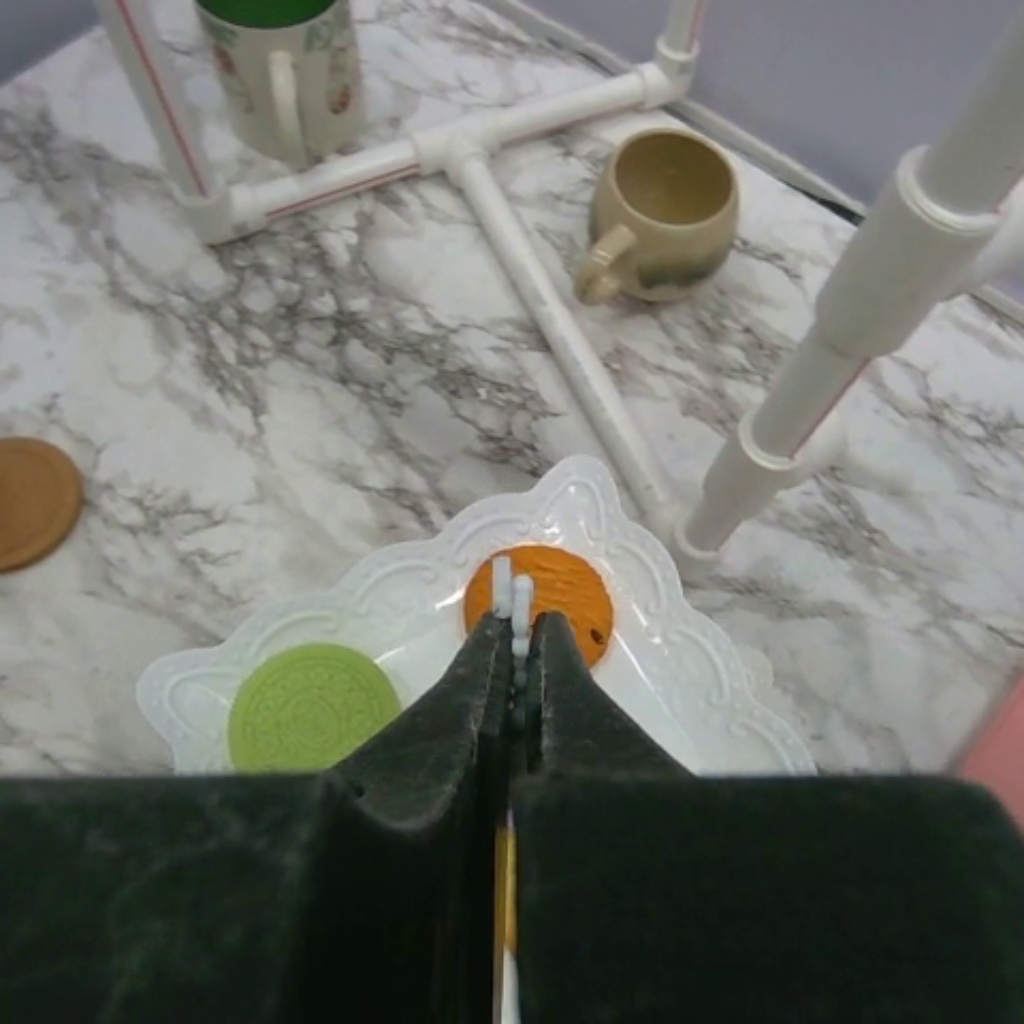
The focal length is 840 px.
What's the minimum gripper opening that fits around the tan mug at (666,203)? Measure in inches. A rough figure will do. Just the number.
4
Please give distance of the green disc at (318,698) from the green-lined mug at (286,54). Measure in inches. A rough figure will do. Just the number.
20
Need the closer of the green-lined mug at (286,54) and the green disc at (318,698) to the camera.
green disc
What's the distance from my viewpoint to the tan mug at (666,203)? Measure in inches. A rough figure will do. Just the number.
23
